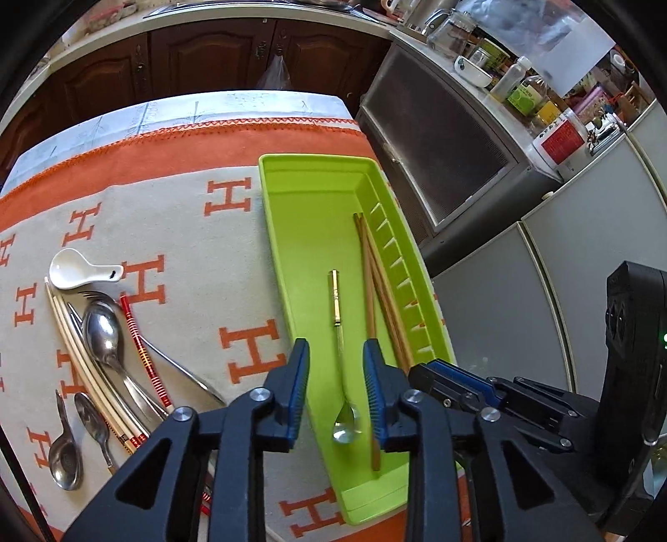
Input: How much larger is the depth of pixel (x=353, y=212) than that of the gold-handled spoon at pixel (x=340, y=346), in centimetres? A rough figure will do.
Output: My estimate is 6 cm.
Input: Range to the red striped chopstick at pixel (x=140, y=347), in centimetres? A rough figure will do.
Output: Estimated at 14 cm.
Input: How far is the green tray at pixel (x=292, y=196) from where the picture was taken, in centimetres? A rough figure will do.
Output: The camera is 25 cm from the green tray at pixel (x=292, y=196).
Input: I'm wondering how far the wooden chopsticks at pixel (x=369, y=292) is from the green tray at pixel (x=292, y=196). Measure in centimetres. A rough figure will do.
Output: They're about 12 cm apart.
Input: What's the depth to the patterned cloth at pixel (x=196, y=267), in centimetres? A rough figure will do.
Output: Roughly 19 cm.
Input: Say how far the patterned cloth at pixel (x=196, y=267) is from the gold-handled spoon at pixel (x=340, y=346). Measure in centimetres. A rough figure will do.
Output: That's roughly 14 cm.
